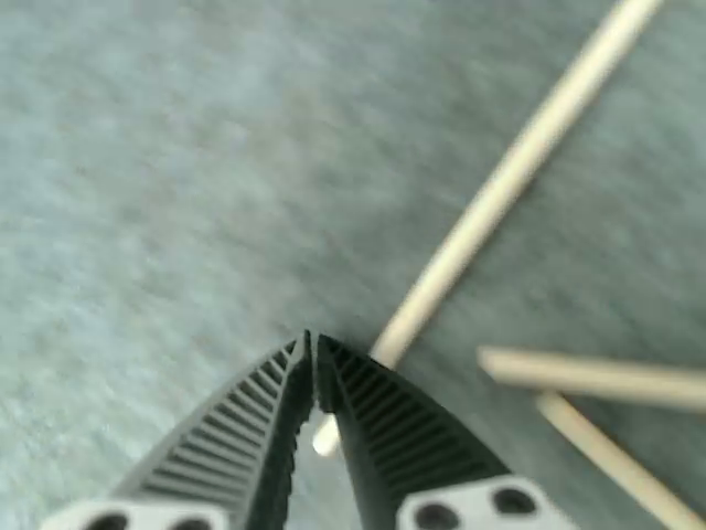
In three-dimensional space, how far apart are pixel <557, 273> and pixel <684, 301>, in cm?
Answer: They're about 2.3 centimetres apart.
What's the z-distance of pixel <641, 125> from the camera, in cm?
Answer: Roughly 9.4 centimetres from the viewpoint.
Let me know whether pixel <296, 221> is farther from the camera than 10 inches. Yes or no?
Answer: No
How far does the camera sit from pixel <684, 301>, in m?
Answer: Depth: 0.095 metres.
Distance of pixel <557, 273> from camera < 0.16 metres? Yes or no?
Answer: Yes
